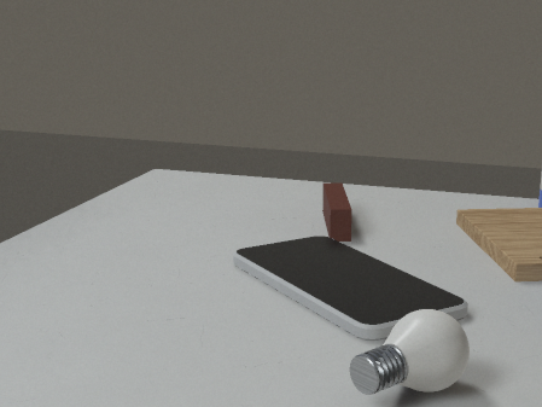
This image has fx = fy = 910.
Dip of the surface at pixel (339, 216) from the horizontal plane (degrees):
89
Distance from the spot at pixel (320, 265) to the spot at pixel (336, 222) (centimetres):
7.4
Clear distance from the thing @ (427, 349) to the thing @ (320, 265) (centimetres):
3.5
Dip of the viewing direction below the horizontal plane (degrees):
15
